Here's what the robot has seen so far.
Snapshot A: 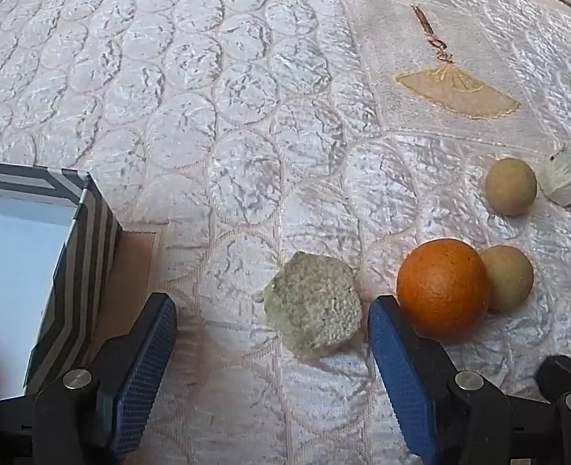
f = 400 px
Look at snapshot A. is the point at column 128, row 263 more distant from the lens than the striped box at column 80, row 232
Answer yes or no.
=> yes
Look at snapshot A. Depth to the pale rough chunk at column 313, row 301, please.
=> about 116 mm
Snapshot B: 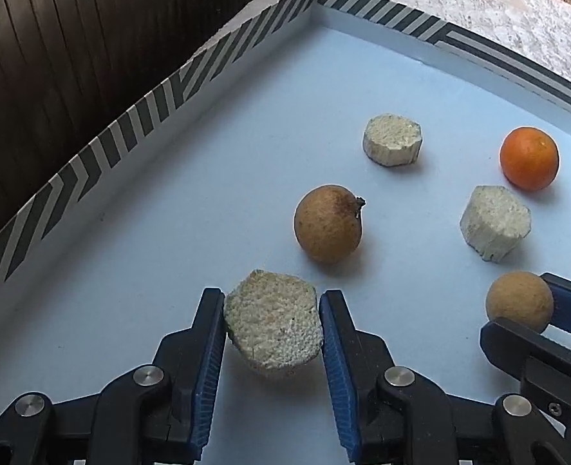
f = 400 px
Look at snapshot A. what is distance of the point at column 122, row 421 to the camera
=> about 70 mm
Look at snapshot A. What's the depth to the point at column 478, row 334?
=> about 131 mm
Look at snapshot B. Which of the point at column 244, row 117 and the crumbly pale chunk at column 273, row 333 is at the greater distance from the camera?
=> the point at column 244, row 117
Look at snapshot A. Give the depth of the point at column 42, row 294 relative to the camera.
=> about 122 mm
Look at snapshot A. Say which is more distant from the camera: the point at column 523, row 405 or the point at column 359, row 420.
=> the point at column 359, row 420
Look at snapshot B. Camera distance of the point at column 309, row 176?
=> about 179 mm
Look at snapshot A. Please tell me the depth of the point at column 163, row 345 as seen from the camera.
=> about 106 mm
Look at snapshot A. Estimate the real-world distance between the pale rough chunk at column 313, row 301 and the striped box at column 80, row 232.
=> about 70 mm
